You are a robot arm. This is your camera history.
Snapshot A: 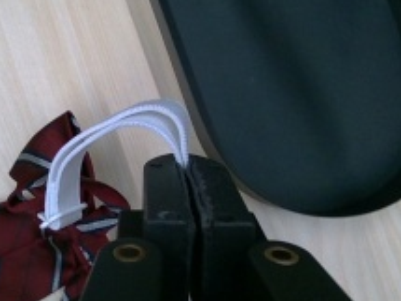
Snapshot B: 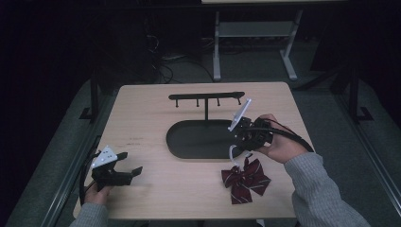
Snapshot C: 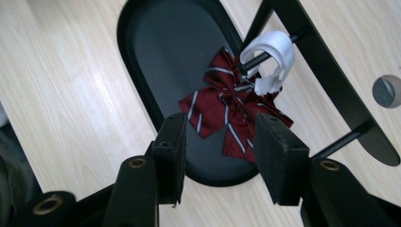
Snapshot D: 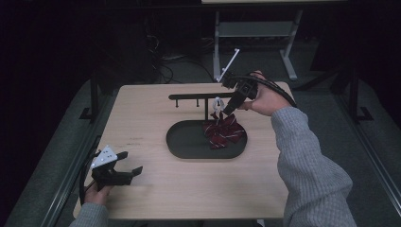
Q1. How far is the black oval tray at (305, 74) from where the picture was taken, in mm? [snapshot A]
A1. In camera coordinates, the black oval tray at (305, 74) has a depth of 263mm.

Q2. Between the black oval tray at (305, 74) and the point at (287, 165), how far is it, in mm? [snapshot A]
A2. The distance of the point at (287, 165) from the black oval tray at (305, 74) is about 58mm.

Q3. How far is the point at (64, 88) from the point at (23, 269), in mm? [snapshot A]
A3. Straight-line distance, the point at (64, 88) to the point at (23, 269): 109mm.

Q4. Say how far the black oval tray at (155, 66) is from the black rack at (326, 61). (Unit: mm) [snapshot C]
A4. Measured in 3D, the distance from the black oval tray at (155, 66) to the black rack at (326, 61) is 236mm.

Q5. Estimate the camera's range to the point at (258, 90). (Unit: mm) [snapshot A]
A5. The point at (258, 90) is at a depth of 256mm.

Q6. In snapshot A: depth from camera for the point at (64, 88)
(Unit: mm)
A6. Looking through the camera, the point at (64, 88) is about 236mm away.

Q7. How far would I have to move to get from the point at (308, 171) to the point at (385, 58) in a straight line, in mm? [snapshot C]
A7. The segment joining the point at (308, 171) and the point at (385, 58) has a length of 344mm.

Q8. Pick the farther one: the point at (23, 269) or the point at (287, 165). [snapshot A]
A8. In terms of distance to the camera, between the point at (23, 269) and the point at (287, 165) the larger belongs to the point at (287, 165).

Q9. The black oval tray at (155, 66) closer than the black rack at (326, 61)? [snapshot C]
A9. nope

